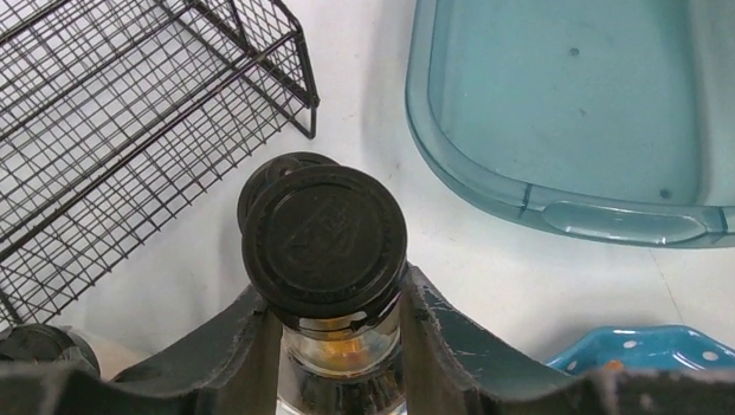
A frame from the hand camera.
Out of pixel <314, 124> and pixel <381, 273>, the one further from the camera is pixel <314, 124>.
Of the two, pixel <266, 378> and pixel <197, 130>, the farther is pixel <197, 130>.
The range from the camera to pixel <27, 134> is 41 centimetres.
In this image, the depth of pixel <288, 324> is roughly 10 centimetres.
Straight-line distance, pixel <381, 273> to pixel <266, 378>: 4 centimetres.
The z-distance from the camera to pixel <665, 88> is 40 centimetres.
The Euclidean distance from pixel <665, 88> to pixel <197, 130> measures 37 centimetres.
